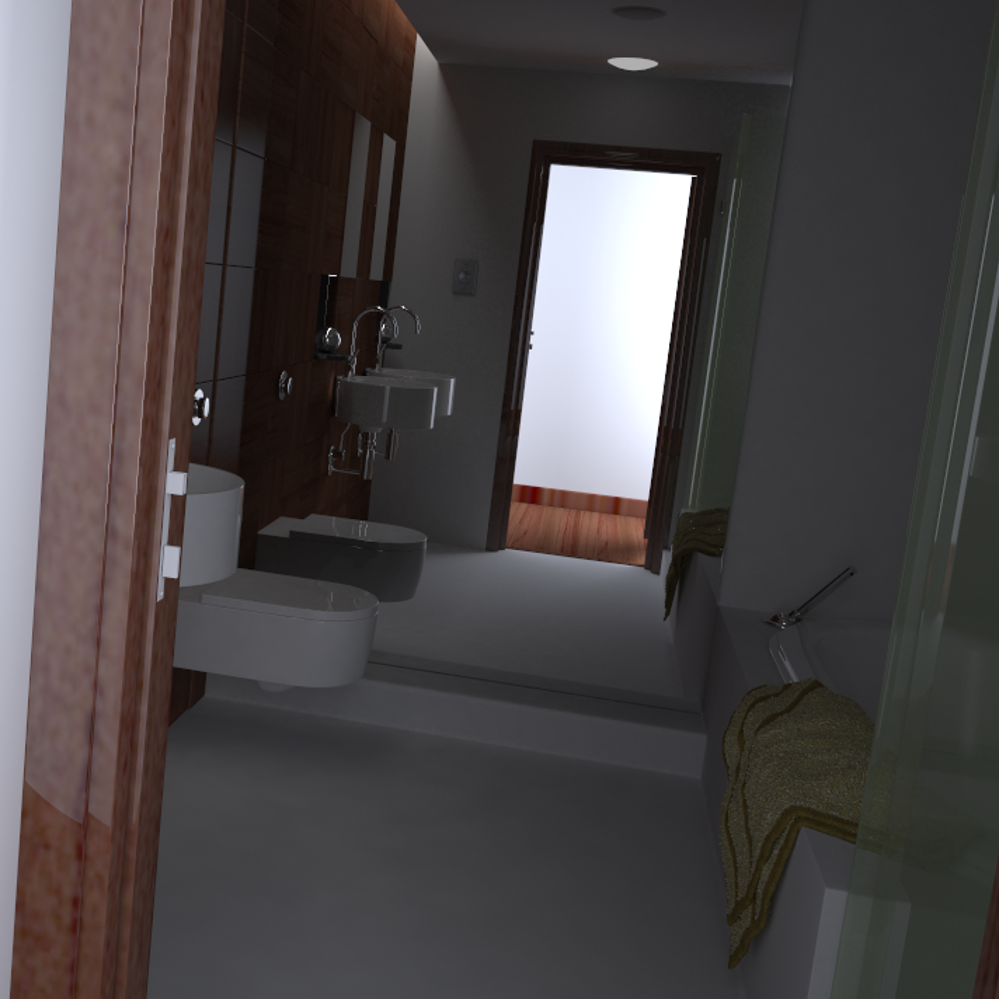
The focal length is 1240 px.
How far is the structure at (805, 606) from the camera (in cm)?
333.8
